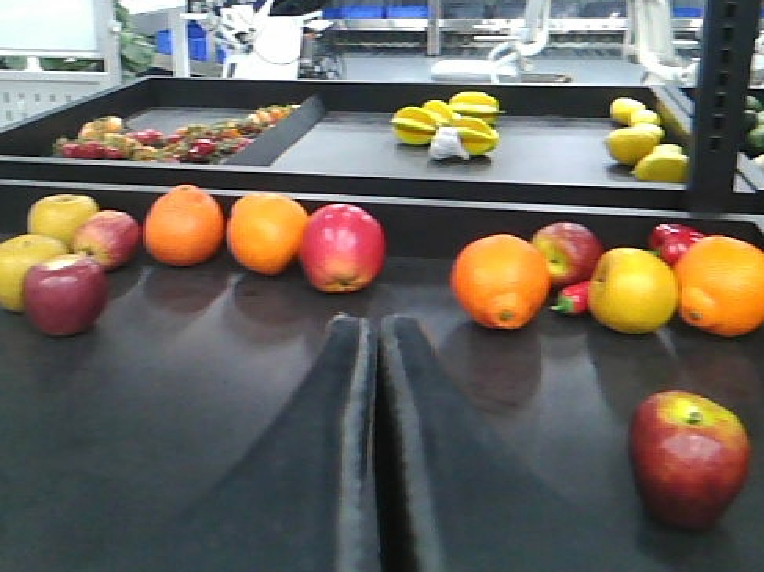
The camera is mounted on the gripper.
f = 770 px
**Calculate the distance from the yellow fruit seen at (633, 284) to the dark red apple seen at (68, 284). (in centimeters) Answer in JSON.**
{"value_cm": 53.7}

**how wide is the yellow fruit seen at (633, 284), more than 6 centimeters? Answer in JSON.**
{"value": true}

